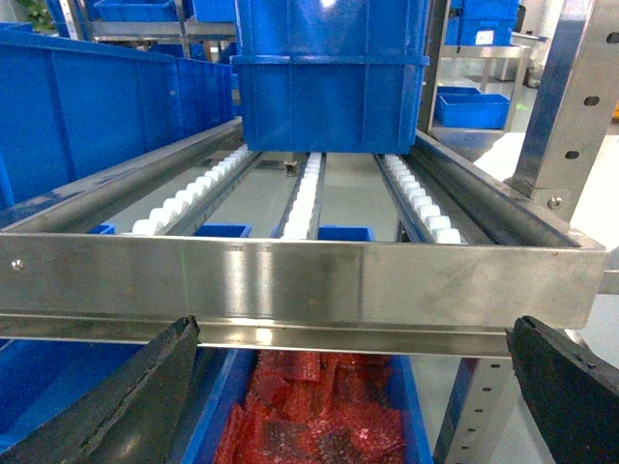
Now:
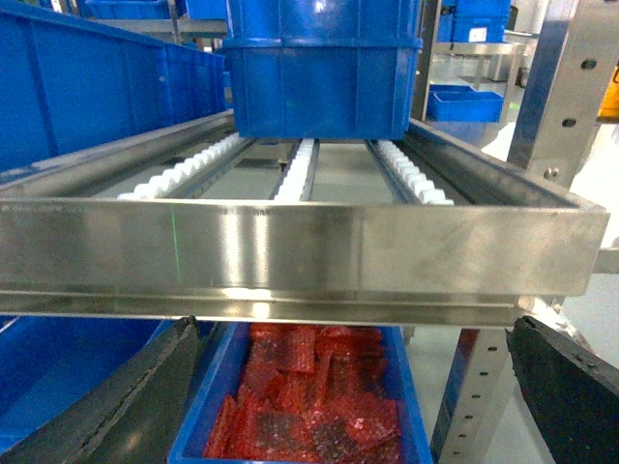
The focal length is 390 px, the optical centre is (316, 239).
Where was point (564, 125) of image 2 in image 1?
[567, 157]
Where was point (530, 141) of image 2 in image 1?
[533, 171]
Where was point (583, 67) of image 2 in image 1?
[586, 103]
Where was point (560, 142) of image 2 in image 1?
[563, 173]
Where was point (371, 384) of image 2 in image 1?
[376, 393]
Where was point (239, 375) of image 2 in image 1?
[246, 383]
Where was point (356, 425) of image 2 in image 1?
[361, 435]
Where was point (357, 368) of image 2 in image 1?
[362, 377]
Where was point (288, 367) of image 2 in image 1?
[294, 376]
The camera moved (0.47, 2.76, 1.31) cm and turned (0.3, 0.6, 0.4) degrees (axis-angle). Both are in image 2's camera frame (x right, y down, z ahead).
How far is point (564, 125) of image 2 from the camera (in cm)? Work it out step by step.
Match in image 1: (567, 157)
Lens distortion: small
Corrected for the turn = (567, 157) rotated by (-0.3, -0.6, -0.4) degrees = (560, 158)
Shift in y = 158 - 125 = 33 px
Pixels from centre = 158 - 239 = -81 px
Depth = (focal length · move down - pixels from centre · move ahead) / shift = (390 · 2.76 - (-81) · 1.31) / 33 = (1076.4 - (-106.11)) / 33 = 1182.51 / 33 = 35.8 cm
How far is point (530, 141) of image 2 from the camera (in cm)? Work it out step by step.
Match in image 1: (533, 171)
Lens distortion: small
Corrected for the turn = (533, 171) rotated by (-0.3, -0.6, -0.4) degrees = (527, 172)
Shift in y = 172 - 141 = 31 px
Pixels from centre = 172 - 239 = -67 px
Depth = (focal length · move down - pixels from centre · move ahead) / shift = (390 · 2.76 - (-67) · 1.31) / 31 = (1076.4 - (-87.77)) / 31 = 1164.17 / 31 = 37.6 cm
